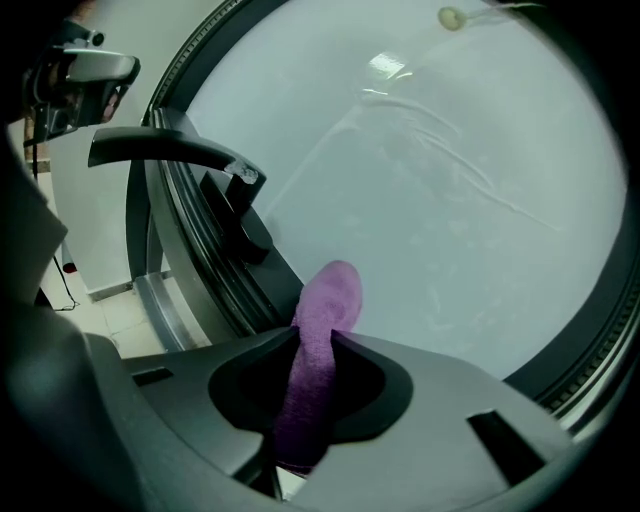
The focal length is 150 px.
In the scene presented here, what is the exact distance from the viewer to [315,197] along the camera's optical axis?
14.3 centimetres

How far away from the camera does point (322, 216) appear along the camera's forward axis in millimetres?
145

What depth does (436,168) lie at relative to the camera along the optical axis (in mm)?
97

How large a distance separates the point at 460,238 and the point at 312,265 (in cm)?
14.2

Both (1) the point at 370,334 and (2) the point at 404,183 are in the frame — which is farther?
(1) the point at 370,334

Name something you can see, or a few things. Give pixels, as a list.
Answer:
- cloth (323, 329)
- dark window handle (169, 150)

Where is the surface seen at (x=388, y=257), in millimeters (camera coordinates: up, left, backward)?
(-3, -61, -129)

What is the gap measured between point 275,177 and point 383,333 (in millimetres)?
208

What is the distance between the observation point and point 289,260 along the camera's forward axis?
0.169m

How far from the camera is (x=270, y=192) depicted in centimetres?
16.2

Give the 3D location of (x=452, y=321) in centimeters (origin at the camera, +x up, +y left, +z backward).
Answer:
(-6.6, -12.9, -11.3)

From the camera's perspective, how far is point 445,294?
113 mm

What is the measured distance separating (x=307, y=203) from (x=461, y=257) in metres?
0.152

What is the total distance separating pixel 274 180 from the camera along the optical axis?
0.157 m

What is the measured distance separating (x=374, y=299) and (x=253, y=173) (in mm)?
155

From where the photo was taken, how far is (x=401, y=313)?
0.436 feet

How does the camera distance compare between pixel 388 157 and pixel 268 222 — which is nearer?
pixel 388 157
